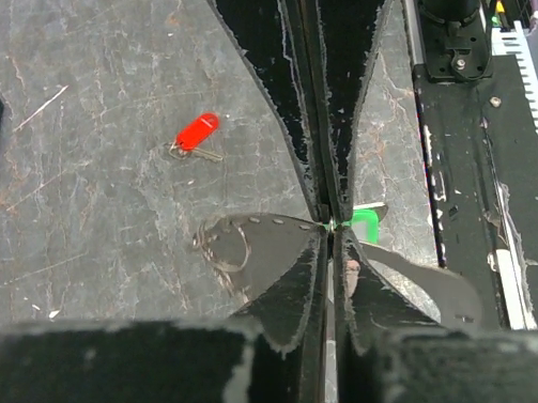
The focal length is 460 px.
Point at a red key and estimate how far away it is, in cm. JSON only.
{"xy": [204, 124], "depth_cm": 46.3}
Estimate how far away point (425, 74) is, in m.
0.493
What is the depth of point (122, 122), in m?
0.469
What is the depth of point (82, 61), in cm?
50.3
